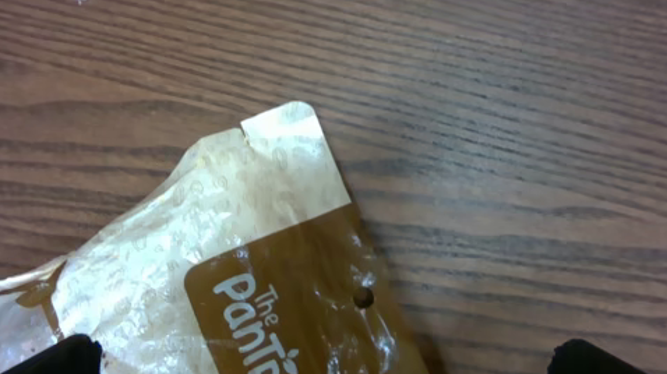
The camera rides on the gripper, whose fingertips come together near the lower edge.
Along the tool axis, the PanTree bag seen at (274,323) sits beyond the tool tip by 5.0 centimeters.
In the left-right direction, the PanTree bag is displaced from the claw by 2.2 centimeters left.
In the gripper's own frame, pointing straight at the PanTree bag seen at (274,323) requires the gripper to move down.
